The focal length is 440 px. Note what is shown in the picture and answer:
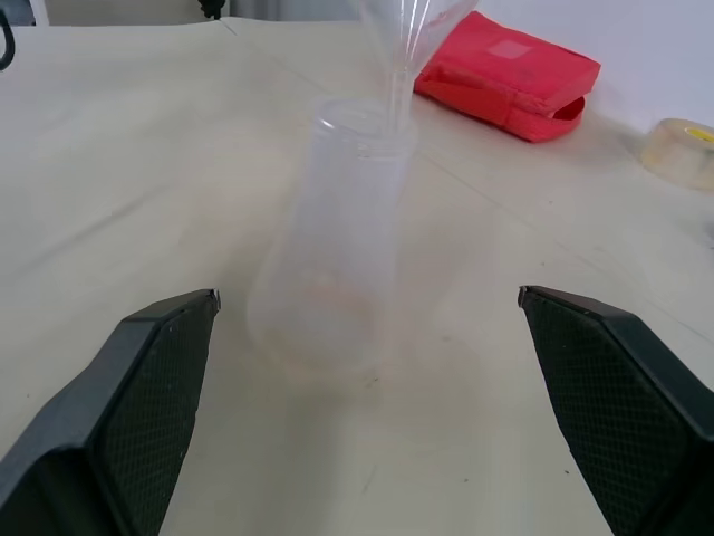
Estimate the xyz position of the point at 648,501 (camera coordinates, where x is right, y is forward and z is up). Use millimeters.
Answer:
(43, 62, -34)

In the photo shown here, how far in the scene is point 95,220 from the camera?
31.1 centimetres

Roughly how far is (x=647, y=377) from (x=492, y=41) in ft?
2.253

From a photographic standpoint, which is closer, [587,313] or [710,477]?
[710,477]

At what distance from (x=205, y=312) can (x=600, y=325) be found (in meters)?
0.074

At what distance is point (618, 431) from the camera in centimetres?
6.7

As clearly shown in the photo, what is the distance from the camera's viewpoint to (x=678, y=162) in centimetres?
55.2

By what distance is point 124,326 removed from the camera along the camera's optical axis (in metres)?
0.072

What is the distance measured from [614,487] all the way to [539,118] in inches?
21.66

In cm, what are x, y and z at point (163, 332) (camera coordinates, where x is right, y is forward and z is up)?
(-3.1, 7.3, -1.1)

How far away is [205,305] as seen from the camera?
0.090 meters

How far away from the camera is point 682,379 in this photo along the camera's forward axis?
0.203ft

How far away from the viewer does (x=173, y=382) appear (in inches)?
2.94

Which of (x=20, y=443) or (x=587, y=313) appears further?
(x=587, y=313)

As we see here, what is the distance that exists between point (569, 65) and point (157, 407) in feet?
2.289

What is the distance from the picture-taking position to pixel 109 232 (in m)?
0.304

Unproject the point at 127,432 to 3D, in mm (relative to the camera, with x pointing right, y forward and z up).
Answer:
(-30, 60, -23)

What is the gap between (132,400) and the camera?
62mm
